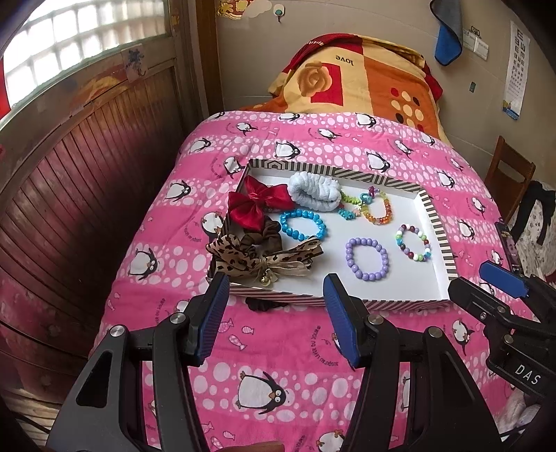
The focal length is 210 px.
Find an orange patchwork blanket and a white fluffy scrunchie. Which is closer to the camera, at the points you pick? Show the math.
Orange patchwork blanket: at (338, 72), depth ~ 47.3 cm
White fluffy scrunchie: at (317, 192), depth ~ 30.9 cm
Comparison: 30.9 < 47.3
Closer: white fluffy scrunchie
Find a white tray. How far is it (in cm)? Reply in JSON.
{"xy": [412, 284], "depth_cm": 25.1}
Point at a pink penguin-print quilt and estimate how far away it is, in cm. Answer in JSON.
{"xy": [277, 377], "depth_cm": 19.0}
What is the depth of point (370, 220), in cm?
31.7
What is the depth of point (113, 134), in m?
0.317
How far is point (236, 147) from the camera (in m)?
0.411
